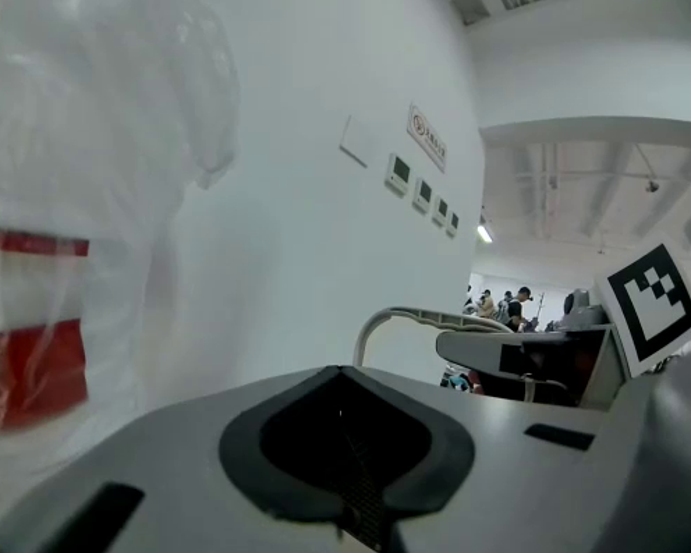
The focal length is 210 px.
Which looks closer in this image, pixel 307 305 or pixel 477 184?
pixel 307 305

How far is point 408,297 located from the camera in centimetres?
63.7

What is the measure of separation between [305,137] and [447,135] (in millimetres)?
682

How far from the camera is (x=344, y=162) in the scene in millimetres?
397

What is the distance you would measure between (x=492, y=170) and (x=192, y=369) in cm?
443.2

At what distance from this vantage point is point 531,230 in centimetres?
433.6

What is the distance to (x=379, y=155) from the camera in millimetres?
459

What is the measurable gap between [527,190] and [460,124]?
381.2 cm

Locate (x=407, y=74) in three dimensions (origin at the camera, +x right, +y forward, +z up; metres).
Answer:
(0.205, 0.491, 0.638)

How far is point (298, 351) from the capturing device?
39.8cm

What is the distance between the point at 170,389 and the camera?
0.804 ft

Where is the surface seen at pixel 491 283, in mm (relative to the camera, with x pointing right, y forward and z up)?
(3937, 5090, -222)

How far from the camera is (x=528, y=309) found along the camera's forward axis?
4.089 meters

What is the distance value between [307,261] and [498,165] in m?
4.066

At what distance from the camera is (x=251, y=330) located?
12.88 inches

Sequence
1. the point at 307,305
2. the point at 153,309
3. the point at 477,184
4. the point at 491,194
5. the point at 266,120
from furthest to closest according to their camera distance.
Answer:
the point at 491,194
the point at 477,184
the point at 307,305
the point at 266,120
the point at 153,309

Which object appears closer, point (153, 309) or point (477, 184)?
point (153, 309)

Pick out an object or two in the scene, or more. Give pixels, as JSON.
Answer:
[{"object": "handle", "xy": [411, 315]}]
